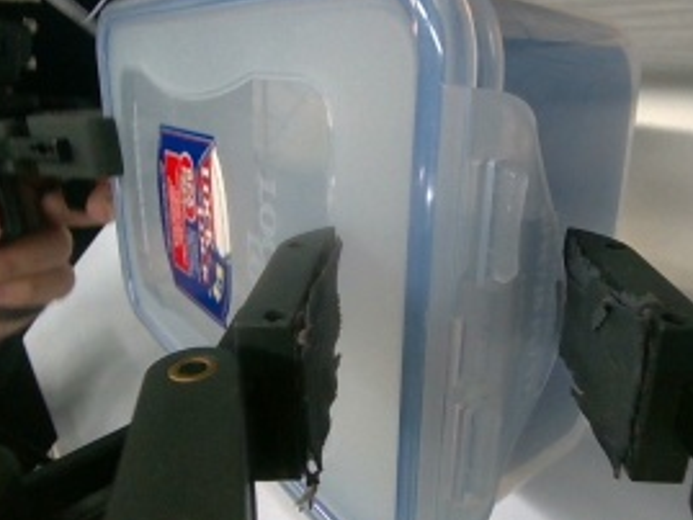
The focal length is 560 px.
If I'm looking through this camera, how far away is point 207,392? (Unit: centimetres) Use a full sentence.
Measured from the camera, point 207,392 is 6.3cm away.
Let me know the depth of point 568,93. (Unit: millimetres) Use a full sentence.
The distance between the lens and point 568,93 is 107mm.
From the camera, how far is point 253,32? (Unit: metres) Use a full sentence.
Point 253,32 has a depth from the camera of 0.124m.
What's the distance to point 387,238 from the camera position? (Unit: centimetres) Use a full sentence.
Point 387,238 sits 9.3cm from the camera.
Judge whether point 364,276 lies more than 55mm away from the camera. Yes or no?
Yes.
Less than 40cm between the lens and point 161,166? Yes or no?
Yes.
